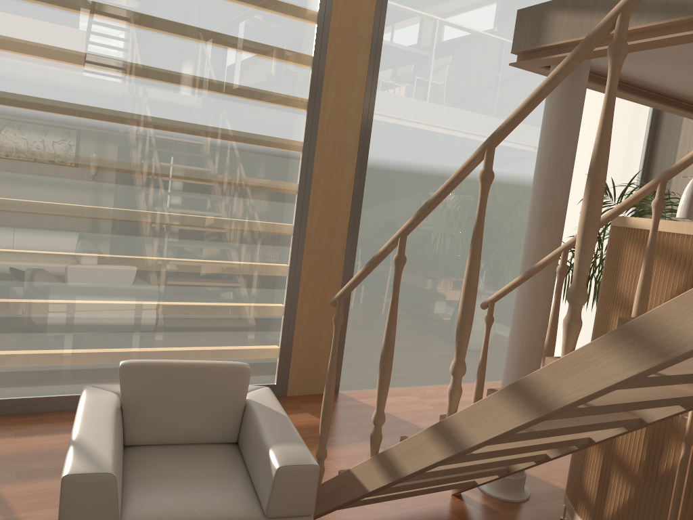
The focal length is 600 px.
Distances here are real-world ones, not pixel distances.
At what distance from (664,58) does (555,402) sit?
2322 mm

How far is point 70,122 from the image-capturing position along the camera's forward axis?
3.60 meters

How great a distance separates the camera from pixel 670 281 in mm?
2538

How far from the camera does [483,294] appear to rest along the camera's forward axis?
17.9 ft

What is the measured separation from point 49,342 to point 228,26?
233 cm

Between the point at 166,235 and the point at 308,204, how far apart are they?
3.47 ft

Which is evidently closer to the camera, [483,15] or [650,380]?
[650,380]

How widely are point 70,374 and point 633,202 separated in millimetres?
3373

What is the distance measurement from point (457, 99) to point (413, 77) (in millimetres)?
474

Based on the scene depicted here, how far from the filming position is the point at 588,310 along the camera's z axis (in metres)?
6.22

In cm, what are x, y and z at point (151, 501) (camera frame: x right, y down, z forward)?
(-71, 88, 218)

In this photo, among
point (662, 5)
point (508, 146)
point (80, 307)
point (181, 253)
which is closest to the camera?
point (662, 5)

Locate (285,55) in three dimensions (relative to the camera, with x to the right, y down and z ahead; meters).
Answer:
(-0.43, -1.43, 4.19)

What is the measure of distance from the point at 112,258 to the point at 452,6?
3256 mm

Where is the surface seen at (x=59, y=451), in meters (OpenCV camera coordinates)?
(-1.58, 1.05, 3.29)

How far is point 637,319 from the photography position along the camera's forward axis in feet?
4.70

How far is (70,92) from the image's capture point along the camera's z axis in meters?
3.57

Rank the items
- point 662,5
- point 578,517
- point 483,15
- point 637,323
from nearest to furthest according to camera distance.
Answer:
point 637,323
point 662,5
point 578,517
point 483,15

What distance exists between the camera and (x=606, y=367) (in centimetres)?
150

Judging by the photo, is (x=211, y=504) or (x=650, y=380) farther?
(x=211, y=504)

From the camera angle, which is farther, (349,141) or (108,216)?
(349,141)

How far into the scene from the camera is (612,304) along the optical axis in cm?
290

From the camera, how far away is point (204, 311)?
419 centimetres
